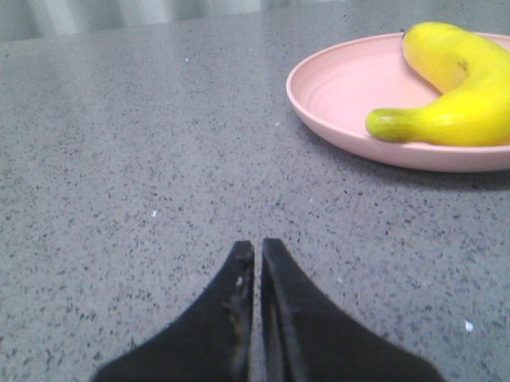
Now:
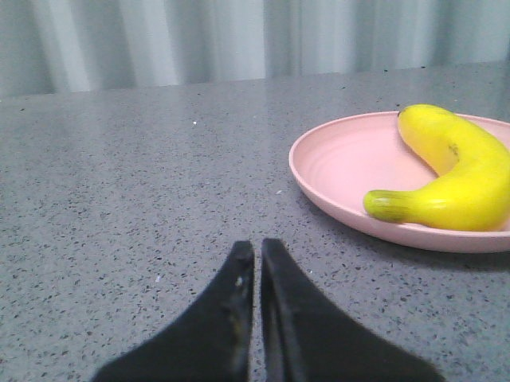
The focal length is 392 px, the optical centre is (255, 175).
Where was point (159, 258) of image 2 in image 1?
[155, 193]
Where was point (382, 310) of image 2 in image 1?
[385, 232]
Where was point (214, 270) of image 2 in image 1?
[212, 204]
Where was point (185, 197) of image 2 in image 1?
[179, 134]
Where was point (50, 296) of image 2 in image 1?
[45, 235]
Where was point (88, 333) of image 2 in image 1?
[85, 268]
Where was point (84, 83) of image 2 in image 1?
[70, 26]
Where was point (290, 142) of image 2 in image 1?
[288, 73]
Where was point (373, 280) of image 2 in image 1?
[376, 204]
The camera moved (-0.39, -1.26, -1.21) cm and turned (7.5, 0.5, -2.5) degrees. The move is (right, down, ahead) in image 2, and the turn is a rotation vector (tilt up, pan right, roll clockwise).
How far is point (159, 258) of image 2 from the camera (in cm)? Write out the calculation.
In image 1: (155, 193)
Lens distortion: small
Corrected for the turn = (155, 193) rotated by (-7.5, -0.5, 2.5) degrees = (148, 241)
Shift in y = 241 - 258 = -17 px
Pixels from centre = 241 - 175 = 66 px
Depth = (focal length · move down - pixels from centre · move ahead) / shift = (392 · (-1.26) - 66 · (-1.21)) / (-17) = (-493.92 - (-79.86)) / (-17) = -414.06 / (-17) = 24.4 cm
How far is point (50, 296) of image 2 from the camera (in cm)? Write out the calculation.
In image 1: (45, 235)
Lens distortion: small
Corrected for the turn = (45, 235) rotated by (-7.5, -0.5, 2.5) degrees = (31, 280)
Shift in x = 31 - 50 = -19 px
Pixels from centre = 31 - 255 = -224 px
Depth = (focal length · move right - pixels from centre · move ahead) / shift = (392 · (-0.39) - (-224) · (-1.21)) / (-19) = (-152.88 - 271.04) / (-19) = -423.92 / (-19) = 22.3 cm
